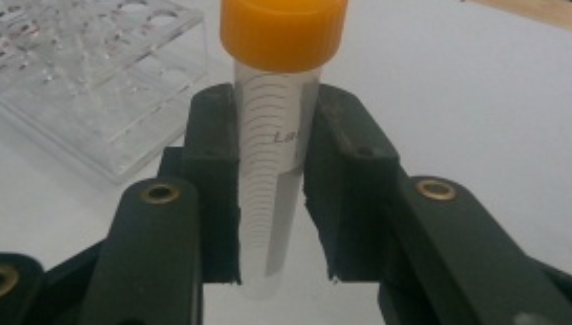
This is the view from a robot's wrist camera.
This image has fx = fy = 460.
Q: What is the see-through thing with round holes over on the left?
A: It looks like a clear plastic rack for holding tubes.
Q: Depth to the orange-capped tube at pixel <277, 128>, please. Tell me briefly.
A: It's about 0.083 meters away.
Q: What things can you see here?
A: A capped tube, a clear rack, gripper jaws, a white surface
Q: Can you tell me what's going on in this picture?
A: A dark two-jawed gripper has a clear plastic tube with an orange screw cap between its jaws. Below is a plain white surface, with a transparent holed rack at the upper left.
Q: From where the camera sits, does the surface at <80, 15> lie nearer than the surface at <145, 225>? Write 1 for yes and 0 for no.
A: 0
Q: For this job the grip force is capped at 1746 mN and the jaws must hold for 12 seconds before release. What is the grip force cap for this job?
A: The grip force is capped at 1746 mN.
